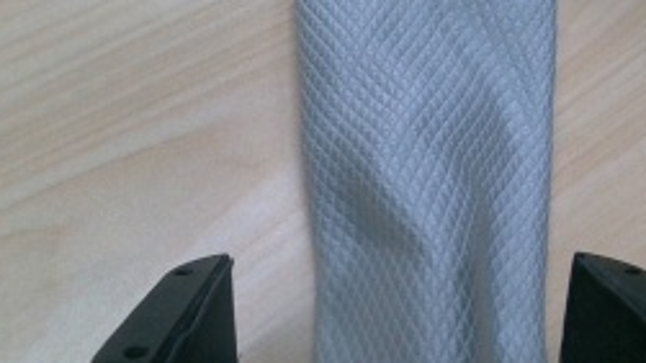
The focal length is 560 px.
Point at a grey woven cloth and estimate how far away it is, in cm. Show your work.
Position in the image: (425, 39)
Edges: (317, 258), (544, 258)
Size in pixels = 544 − 317 = 227 px
Actual size ≈ 5.7 cm
Depth = focal length × actual size ÷ size in pixels = 560 × 5.7 ÷ 227 = 14.1 cm
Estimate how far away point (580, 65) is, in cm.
16.8
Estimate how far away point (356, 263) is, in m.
0.14
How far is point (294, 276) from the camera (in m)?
0.14
